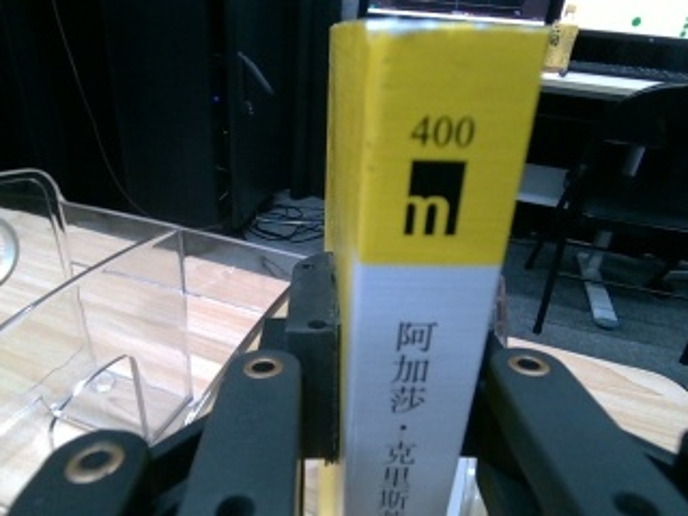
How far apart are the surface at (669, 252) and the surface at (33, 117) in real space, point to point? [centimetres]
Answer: 220.4 centimetres.
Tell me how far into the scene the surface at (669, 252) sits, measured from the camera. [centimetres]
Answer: 180.3 centimetres.
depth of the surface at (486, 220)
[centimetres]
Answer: 5.7 centimetres.
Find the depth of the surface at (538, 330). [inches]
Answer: 60.0 inches.
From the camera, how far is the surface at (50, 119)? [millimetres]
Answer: 1309 millimetres.
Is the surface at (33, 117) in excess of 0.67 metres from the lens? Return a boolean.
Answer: True
